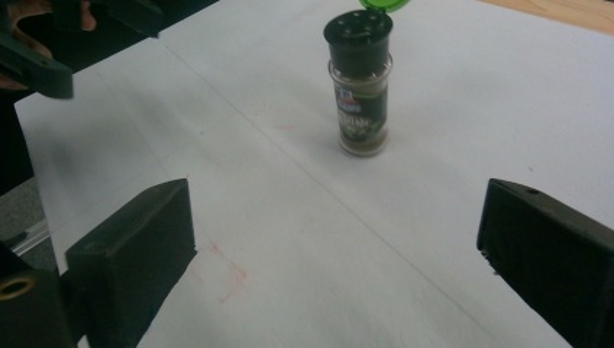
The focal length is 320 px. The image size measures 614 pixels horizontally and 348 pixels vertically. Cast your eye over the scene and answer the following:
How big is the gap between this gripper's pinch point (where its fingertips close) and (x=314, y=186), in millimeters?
139

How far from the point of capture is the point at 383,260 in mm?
207

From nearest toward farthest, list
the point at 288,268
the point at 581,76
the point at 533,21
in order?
1. the point at 288,268
2. the point at 581,76
3. the point at 533,21

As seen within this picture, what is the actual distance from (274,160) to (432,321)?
0.17m

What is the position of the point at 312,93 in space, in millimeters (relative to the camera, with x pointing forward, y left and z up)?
(318, -6, 81)

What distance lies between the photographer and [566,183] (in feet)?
0.71

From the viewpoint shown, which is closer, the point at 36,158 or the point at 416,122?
the point at 416,122

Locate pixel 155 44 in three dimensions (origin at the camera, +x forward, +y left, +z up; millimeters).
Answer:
(434, 209, 179)

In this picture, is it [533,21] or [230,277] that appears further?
[533,21]

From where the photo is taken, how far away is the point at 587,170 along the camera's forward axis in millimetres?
218

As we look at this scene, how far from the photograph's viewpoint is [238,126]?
0.31 meters

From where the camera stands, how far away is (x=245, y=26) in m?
0.42

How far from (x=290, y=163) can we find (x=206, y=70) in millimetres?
188

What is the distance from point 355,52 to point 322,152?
4.05 inches

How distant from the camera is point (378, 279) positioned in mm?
201

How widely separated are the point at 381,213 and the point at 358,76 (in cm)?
9.7

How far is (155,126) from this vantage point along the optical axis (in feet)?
1.08

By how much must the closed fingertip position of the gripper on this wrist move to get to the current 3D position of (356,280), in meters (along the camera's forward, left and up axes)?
(0.090, -0.024, -0.062)

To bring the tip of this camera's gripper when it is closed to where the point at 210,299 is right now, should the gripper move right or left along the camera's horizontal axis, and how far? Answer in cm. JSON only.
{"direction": "left", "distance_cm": 7.3}

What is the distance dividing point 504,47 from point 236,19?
331mm

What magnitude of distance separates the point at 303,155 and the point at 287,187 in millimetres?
34

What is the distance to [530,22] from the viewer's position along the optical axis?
0.32m

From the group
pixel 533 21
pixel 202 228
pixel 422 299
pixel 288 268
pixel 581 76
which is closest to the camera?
pixel 422 299

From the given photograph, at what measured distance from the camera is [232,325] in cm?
19.9

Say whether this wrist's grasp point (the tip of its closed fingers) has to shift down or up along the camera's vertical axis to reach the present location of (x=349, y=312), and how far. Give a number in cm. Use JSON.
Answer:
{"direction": "down", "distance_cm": 7.8}

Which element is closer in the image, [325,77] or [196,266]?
[196,266]

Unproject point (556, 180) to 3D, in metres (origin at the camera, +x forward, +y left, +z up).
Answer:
(0.218, -0.175, -0.005)
